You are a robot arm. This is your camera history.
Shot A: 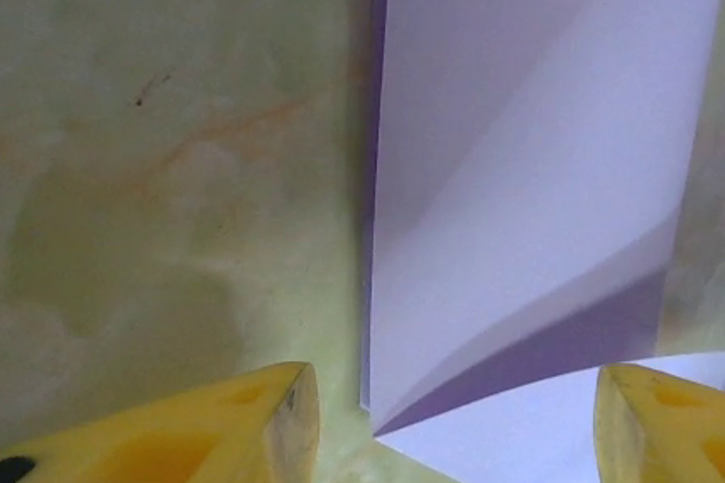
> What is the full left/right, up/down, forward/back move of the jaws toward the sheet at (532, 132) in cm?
1.5 right / 1.1 up / 4.8 forward
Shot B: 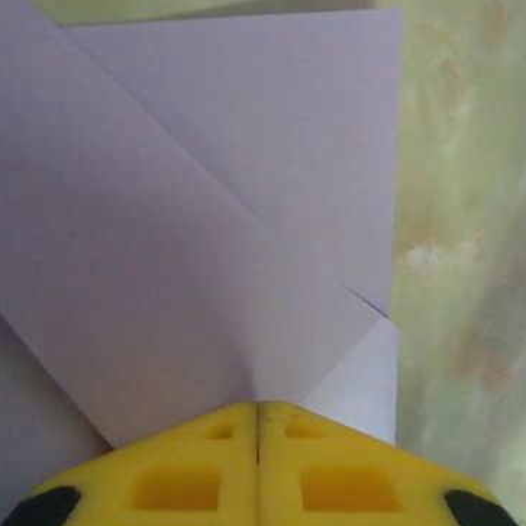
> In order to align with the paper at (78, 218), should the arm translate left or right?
left
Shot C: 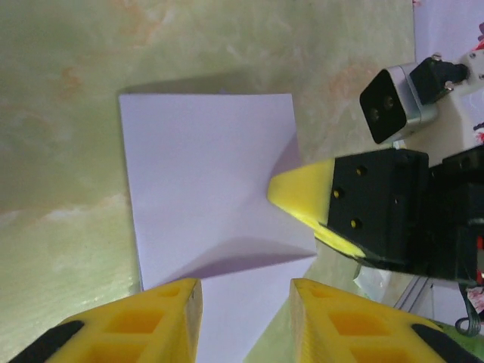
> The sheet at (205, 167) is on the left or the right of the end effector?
left
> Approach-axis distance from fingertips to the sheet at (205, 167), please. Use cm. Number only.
7.8
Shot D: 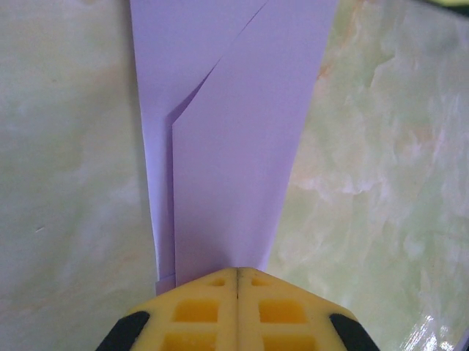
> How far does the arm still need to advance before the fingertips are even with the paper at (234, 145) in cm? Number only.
1.7
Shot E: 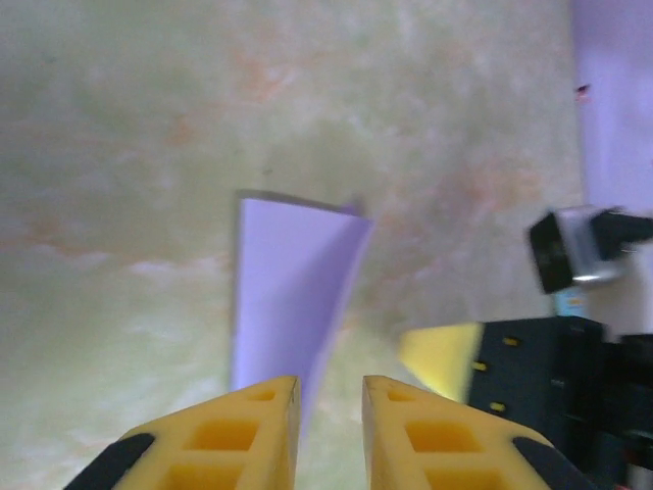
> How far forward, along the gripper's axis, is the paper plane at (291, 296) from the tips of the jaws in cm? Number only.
9.1
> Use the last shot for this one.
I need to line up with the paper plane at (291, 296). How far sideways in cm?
2.0 left
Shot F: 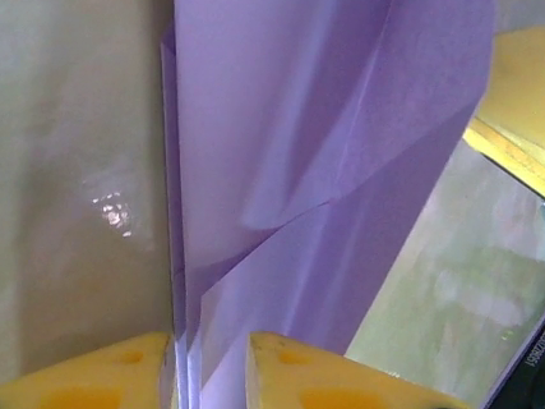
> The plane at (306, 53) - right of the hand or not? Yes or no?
Yes
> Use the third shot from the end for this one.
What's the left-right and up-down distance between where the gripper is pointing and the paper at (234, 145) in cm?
0.1 left / 3.6 up
